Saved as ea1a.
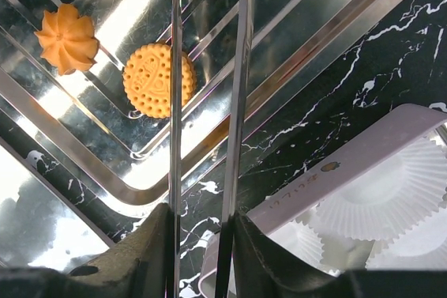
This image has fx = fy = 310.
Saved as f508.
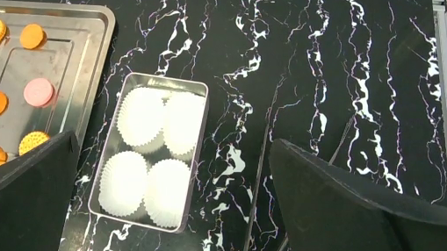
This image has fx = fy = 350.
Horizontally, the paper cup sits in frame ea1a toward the right.
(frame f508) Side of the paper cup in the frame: left.
